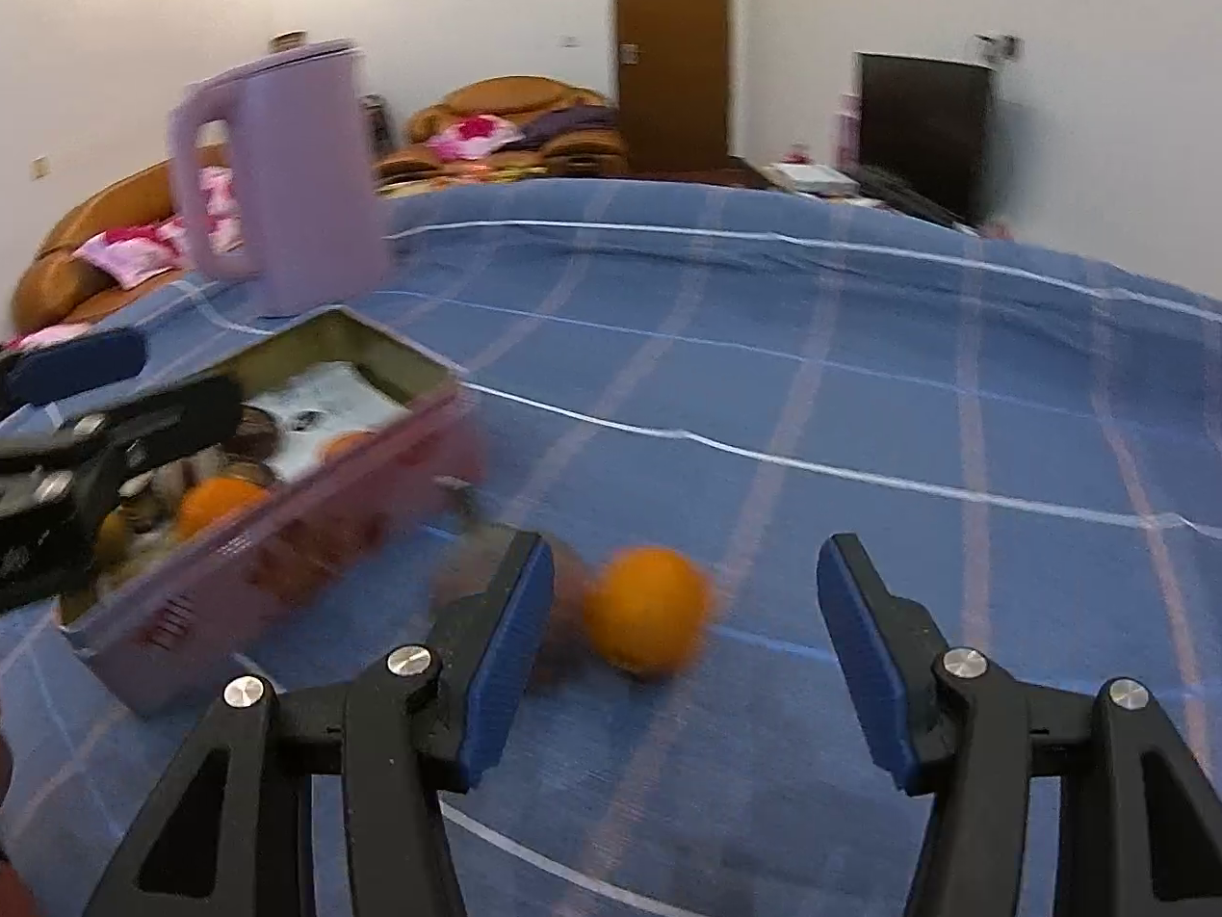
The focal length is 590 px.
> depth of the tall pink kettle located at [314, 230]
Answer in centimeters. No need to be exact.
39 cm, roughly.
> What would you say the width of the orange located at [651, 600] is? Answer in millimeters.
The orange located at [651, 600]: about 35 mm.
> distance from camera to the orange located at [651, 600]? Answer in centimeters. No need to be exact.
16 cm, roughly.
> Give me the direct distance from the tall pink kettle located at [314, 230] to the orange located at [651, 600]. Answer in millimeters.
About 412 mm.
